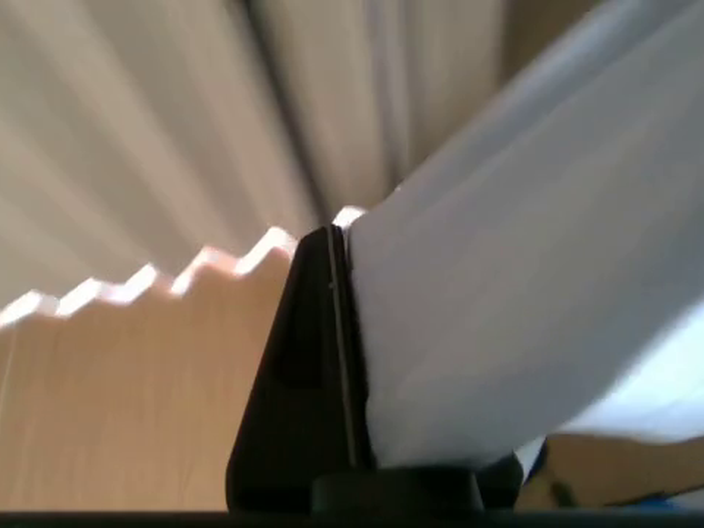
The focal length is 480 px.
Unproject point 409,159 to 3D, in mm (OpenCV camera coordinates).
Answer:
(121, -229, 1055)

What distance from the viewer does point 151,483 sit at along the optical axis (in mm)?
1006

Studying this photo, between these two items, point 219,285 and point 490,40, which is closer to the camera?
point 490,40

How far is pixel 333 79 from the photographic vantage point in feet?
2.77

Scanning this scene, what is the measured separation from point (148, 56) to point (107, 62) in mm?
71

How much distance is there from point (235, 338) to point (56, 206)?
0.50 metres

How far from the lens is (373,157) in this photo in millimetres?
1022

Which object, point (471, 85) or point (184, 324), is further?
point (184, 324)

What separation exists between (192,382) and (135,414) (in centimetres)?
15.8

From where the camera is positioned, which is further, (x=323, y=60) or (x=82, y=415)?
(x=82, y=415)

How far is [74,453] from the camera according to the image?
3.515ft

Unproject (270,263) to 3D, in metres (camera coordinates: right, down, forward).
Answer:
(-0.219, -0.003, 1.240)

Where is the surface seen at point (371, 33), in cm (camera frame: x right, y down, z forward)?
(2.8, -36.6, 75.6)

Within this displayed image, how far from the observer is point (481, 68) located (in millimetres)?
891

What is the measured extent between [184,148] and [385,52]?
0.41 metres

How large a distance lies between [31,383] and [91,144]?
743 mm

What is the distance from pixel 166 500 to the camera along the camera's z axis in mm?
995

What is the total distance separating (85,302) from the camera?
1.27m

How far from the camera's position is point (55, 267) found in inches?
44.25

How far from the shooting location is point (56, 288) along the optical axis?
1.20 metres

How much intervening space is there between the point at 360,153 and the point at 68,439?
0.98 m
